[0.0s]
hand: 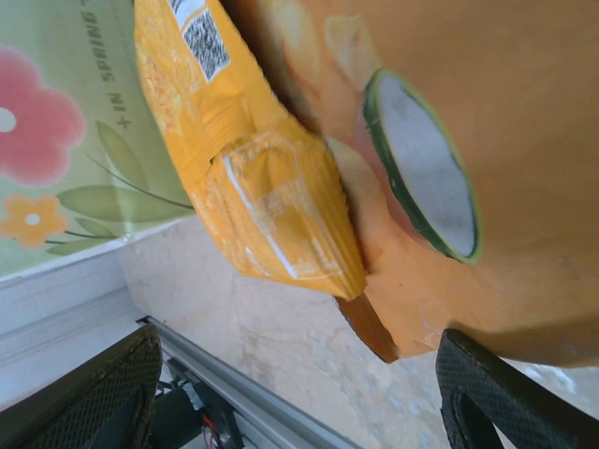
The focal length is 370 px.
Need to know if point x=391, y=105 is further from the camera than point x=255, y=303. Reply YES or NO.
NO.

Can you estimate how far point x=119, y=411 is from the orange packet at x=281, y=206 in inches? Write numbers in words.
Three inches.

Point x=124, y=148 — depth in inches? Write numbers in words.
Eight inches.

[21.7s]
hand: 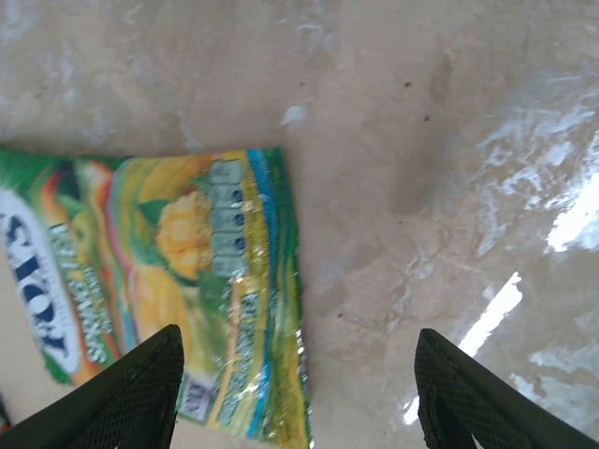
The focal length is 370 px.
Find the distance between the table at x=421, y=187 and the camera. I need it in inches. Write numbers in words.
Five inches.

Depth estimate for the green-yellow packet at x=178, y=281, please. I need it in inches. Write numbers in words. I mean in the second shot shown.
Five inches.

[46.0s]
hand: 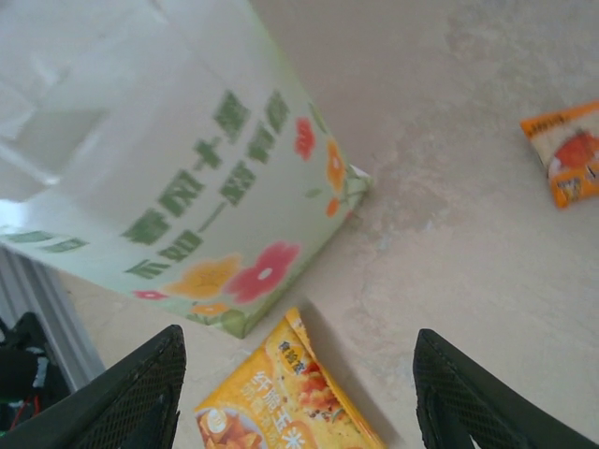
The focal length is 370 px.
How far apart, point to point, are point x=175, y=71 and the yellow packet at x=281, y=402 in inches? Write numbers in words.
Ten inches.

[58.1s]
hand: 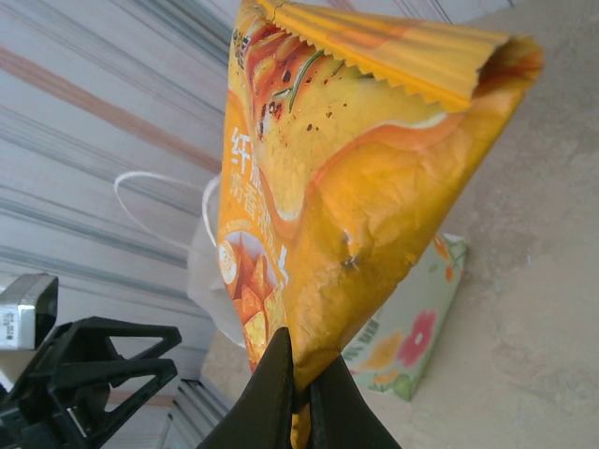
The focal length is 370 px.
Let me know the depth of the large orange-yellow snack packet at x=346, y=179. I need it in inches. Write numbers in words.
Three inches.

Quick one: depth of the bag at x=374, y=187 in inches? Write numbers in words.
Three inches.

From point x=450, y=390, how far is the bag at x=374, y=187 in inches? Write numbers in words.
Sixteen inches.

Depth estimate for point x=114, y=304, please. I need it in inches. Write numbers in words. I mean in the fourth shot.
Twenty-nine inches.

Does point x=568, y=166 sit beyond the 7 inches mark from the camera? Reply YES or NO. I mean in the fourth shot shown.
YES.

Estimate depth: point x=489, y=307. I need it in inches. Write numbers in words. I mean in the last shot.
Sixteen inches.

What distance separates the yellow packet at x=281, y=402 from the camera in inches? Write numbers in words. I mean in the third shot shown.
Twelve inches.

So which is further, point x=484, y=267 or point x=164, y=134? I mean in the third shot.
Point x=484, y=267.

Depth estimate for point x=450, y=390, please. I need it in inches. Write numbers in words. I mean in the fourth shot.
Sixteen inches.

